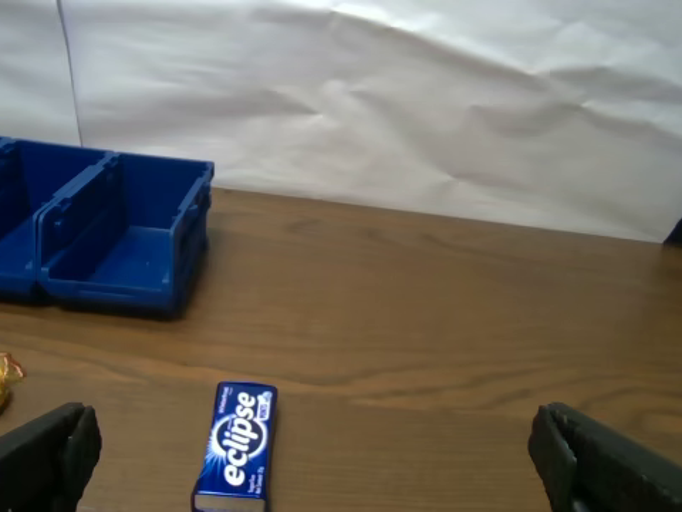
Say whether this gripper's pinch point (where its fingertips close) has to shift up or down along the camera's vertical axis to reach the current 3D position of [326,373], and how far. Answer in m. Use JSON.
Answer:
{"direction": "down", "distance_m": 0.056}

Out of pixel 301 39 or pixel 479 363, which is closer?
pixel 479 363

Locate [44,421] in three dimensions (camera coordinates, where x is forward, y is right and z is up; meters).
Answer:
(0.078, -0.052, -0.029)

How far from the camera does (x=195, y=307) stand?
388 mm

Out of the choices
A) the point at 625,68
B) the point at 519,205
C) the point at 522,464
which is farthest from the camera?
the point at 519,205

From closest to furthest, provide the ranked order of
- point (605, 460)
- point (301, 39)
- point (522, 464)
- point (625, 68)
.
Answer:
point (605, 460) < point (522, 464) < point (301, 39) < point (625, 68)

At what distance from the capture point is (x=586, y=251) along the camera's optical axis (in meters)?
0.613

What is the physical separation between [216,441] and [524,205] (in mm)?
508

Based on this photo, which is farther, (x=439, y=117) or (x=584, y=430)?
(x=439, y=117)

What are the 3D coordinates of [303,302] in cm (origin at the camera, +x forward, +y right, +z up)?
(41.9, -3.4, -4.2)

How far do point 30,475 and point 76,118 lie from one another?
1.884ft

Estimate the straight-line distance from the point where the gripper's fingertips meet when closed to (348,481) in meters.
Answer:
0.200

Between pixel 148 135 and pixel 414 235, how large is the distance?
0.342 meters

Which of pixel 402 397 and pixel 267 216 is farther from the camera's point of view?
pixel 267 216

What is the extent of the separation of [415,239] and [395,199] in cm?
6.8

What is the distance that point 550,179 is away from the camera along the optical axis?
0.599m

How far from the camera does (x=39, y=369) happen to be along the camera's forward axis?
0.996 ft

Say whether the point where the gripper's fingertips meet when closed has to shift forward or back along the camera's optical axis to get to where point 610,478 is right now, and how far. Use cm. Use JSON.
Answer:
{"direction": "back", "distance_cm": 2.9}

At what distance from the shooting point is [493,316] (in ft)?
1.470

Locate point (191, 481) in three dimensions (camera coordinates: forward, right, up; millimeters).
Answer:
(254, -84, -126)

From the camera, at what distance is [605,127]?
22.22 inches

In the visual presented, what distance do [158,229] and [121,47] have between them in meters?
0.207

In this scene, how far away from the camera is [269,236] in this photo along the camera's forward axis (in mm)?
515

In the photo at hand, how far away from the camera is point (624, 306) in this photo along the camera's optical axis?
1.654 feet

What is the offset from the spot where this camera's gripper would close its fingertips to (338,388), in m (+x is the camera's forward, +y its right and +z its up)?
(0.235, 0.002, -0.064)

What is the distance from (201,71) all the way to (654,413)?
53.5 centimetres

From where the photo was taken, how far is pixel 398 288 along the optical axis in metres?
0.466
